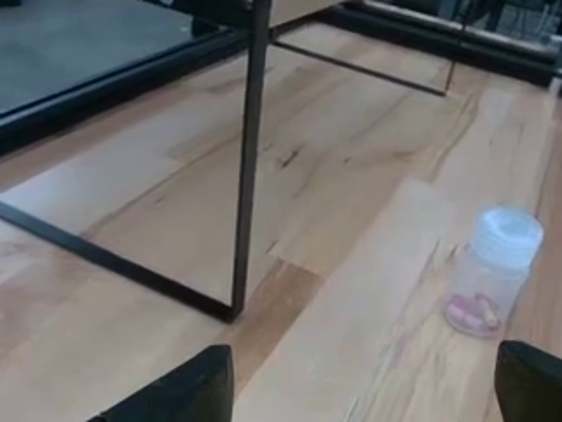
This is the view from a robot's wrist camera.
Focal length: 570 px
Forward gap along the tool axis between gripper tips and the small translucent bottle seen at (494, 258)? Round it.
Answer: Looks like 16 centimeters.
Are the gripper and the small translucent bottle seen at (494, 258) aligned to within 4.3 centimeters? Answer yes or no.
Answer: No.
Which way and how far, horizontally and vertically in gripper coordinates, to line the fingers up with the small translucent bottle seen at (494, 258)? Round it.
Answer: Shift 8 centimeters to the right and 3 centimeters down.
